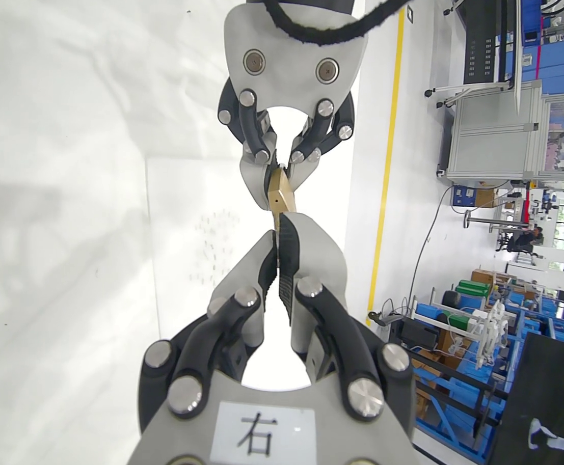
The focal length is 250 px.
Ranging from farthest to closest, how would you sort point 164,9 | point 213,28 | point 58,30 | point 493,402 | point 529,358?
point 493,402, point 529,358, point 213,28, point 164,9, point 58,30

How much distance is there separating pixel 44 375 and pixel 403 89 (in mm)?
2620

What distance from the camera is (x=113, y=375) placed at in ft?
0.904

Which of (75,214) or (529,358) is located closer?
(75,214)

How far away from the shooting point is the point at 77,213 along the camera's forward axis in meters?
0.229

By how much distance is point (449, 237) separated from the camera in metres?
3.434

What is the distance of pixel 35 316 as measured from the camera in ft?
0.721

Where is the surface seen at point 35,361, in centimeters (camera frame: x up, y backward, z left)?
(-13.9, -22.3, 26.4)

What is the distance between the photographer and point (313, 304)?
0.084 m

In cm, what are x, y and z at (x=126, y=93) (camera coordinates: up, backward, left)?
(14.9, -23.8, 16.5)

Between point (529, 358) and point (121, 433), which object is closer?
point (121, 433)

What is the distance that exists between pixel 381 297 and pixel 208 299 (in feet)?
7.636

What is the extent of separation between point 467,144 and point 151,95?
328.6 centimetres

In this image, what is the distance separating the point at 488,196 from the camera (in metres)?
3.067

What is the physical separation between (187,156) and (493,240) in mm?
7622

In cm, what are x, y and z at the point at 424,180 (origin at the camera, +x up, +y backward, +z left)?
(55.0, -257.5, -150.5)

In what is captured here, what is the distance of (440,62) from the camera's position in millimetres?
2468

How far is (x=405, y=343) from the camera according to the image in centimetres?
221.6

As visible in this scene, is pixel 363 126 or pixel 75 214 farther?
pixel 363 126

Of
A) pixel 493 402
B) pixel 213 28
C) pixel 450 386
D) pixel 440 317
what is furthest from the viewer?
pixel 440 317

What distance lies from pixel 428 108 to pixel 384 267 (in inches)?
65.09

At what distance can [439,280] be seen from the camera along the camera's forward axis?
3.431 metres

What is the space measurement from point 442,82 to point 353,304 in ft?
8.363
